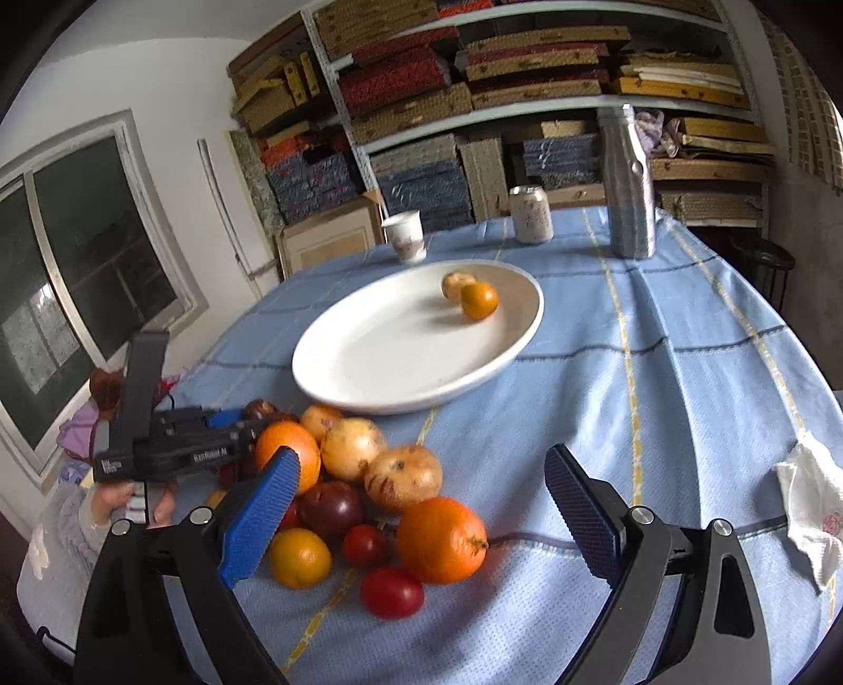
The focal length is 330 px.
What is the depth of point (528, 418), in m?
0.22
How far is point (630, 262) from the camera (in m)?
0.35
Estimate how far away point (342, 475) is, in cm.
19.2
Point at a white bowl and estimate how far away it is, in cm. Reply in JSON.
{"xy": [393, 348], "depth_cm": 33.2}
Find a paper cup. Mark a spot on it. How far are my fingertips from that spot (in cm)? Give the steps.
Where the fingertips would meet: at (426, 448), depth ≈ 12.9 cm
Paper cup: at (402, 229), depth ≈ 53.6 cm
Ahead = object depth − fingertip depth = 53.6 − 12.9 = 40.7 cm
Right of the fingertips ≈ -3.9 cm
Down from the fingertips ≈ -26.4 cm
Total distance = √(ahead² + right² + down²) = √(40.7² + (-3.9)² + (-26.4)²) = 48.7 cm
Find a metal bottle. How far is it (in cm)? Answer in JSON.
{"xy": [627, 182], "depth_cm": 30.3}
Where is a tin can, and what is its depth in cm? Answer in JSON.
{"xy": [528, 201], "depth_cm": 43.6}
